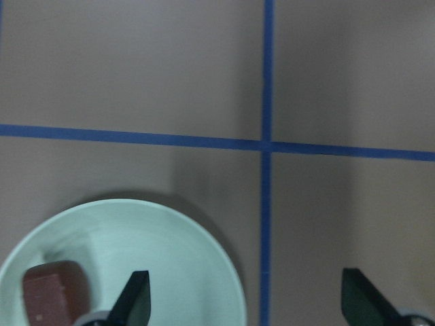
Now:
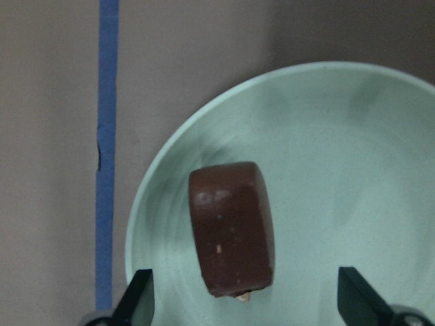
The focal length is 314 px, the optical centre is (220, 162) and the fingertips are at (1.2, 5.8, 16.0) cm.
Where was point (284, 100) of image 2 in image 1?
[97, 220]
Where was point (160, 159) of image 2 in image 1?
[9, 262]
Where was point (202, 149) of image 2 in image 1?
[43, 252]
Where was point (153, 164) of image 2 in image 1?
[5, 265]
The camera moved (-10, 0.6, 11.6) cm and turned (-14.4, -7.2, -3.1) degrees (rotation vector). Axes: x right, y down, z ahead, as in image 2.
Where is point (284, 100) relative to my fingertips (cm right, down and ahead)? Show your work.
Match in image 1: (97, 220)
Lens distortion: small
Without the rotation = (97, 220) rotated by (14.4, 7.2, 3.1) degrees = (141, 134)
Disparity in x = 141 - 284 = -143 px
Pixels from centre = 141 - 220 = -79 px
Depth = (focal length · move right - pixels from centre · move ahead) / disparity = (314 · (-10) - (-79) · 11.6) / (-143) = (-3140 - (-916.4)) / (-143) = -2223.6 / (-143) = 15.5 cm
Right of the camera = (x - centre x) · depth / focal length = (284 - 220) · 15.5 / 314 = 3.2 cm
Down from the camera = (y - centre y) · depth / focal length = (100 - 162) · 15.5 / 314 = -3.1 cm
From the fingertips = (right, down, depth) - fingertips = (3.2, -3.1, 15.5) - (1.2, 5.8, 16.0) = (2.0, -8.9, -0.5) cm
Between the fingers? no
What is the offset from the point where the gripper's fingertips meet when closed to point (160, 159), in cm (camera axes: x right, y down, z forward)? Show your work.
Match in image 1: (9, 262)
Lens distortion: small
Without the rotation = (9, 262) rotated by (14.4, 7.2, 3.1) degrees = (67, 167)
Disparity in x = 67 - 160 = -93 px
Pixels from centre = 67 - 220 = -153 px
Depth = (focal length · move right - pixels from centre · move ahead) / disparity = (314 · (-10) - (-153) · 11.6) / (-93) = (-3140 - (-1774.8)) / (-93) = -1365.2 / (-93) = 14.7 cm
Right of the camera = (x - centre x) · depth / focal length = (160 - 220) · 14.7 / 314 = -2.8 cm
Down from the camera = (y - centre y) · depth / focal length = (159 - 162) · 14.7 / 314 = -0.1 cm
From the fingertips = (right, down, depth) - fingertips = (-2.8, -0.1, 14.7) - (1.2, 5.8, 16.0) = (-4.0, -5.9, -1.3) cm
Between the fingers? no
